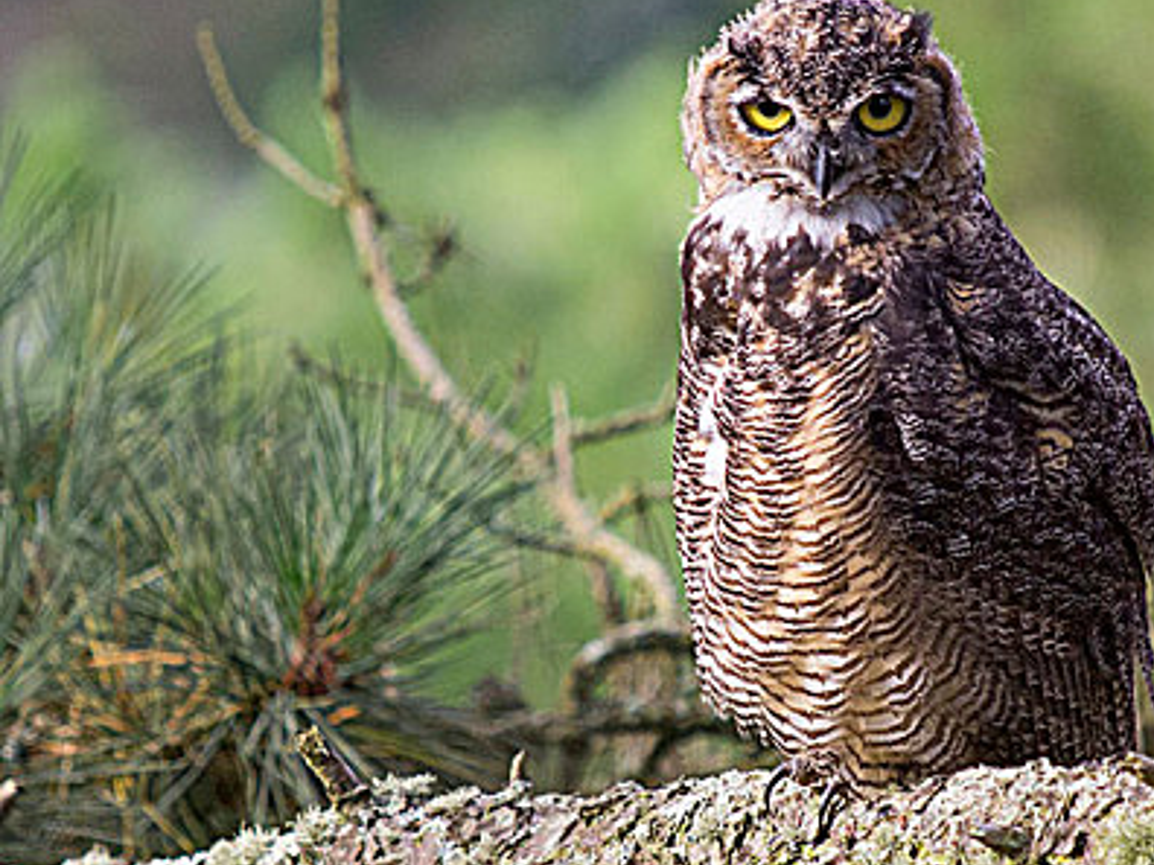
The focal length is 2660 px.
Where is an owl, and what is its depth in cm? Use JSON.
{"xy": [896, 423], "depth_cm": 130.9}
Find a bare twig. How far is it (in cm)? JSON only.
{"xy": [397, 313], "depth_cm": 166.1}
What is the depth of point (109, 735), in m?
1.507
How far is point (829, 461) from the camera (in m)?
1.312
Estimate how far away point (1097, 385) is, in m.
1.376
